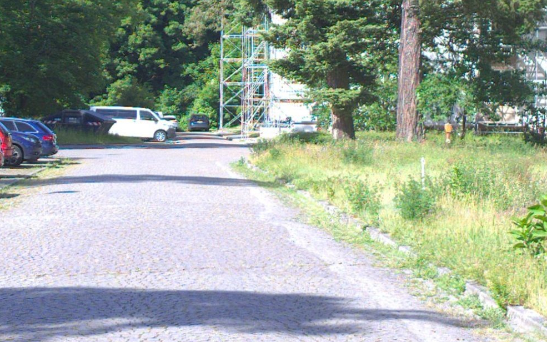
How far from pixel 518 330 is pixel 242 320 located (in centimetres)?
211

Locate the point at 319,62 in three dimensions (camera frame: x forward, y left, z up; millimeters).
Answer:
(67879, -1637, 3835)

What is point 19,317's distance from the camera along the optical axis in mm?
13902

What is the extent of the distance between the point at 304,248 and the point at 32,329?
8.96 meters

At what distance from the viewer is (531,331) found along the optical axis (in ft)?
47.0

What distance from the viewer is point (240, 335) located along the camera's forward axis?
12.9 metres

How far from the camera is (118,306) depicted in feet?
48.5

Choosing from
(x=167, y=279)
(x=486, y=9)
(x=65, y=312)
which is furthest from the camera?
(x=486, y=9)

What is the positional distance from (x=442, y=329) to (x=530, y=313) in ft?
4.33

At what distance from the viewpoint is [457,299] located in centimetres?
1659

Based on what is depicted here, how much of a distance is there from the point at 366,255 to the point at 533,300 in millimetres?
5844

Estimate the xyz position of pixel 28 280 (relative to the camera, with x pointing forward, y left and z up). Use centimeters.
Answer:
(1723, 223, -99)

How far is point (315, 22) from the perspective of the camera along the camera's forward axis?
67.7 meters

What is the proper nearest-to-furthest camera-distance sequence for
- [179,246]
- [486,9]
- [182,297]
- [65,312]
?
[65,312] → [182,297] → [179,246] → [486,9]

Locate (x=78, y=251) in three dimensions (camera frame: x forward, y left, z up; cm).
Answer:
(2059, 211, -87)

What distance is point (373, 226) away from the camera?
26.9 m

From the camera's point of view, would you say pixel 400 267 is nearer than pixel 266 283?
No

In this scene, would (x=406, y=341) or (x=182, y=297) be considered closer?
(x=406, y=341)

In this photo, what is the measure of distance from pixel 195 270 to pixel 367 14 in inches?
1975

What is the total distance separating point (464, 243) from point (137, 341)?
27.1 ft

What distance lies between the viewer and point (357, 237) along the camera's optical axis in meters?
24.8

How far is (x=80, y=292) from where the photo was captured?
15.9 metres

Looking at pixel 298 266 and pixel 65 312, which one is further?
pixel 298 266
